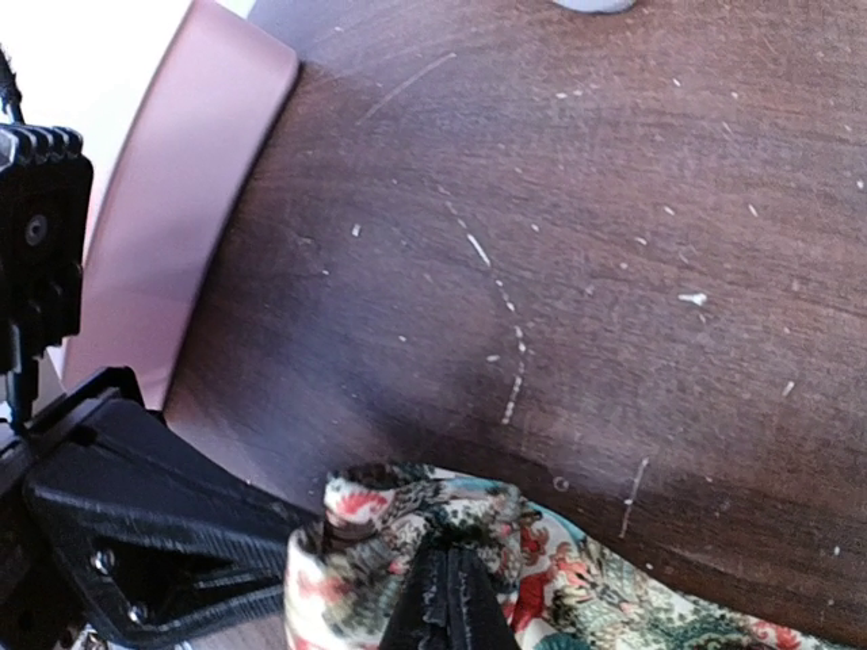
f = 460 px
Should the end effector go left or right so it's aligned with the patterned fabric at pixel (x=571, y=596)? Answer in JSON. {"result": "right"}
